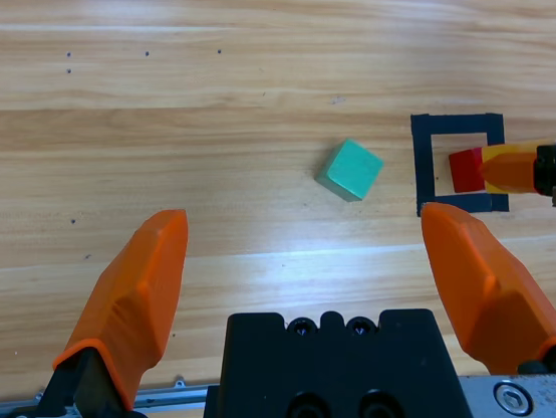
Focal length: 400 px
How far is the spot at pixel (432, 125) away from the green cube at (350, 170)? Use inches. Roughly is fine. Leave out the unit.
5
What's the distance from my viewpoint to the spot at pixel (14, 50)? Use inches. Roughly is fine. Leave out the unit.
14
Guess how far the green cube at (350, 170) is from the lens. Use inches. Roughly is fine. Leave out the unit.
14
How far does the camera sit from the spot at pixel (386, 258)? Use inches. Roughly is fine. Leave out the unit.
15
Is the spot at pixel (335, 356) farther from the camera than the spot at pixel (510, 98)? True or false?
false
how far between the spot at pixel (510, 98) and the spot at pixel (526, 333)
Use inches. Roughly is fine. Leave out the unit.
16
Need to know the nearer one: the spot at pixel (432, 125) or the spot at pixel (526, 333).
spot at pixel (526, 333)
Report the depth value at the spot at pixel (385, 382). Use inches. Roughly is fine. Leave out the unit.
3
